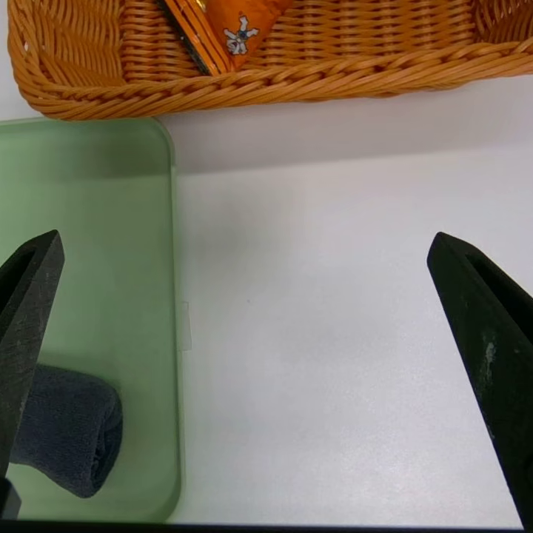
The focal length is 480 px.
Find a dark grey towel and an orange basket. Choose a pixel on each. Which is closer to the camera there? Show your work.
Dark grey towel: pixel (68, 439), depth ≈ 25.9 cm
Orange basket: pixel (101, 61), depth ≈ 30.3 cm
Compare the depths: 25.9 < 30.3
Closer: dark grey towel
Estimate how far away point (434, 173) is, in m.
0.298
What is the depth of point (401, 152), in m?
0.303
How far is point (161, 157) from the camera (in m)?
0.322
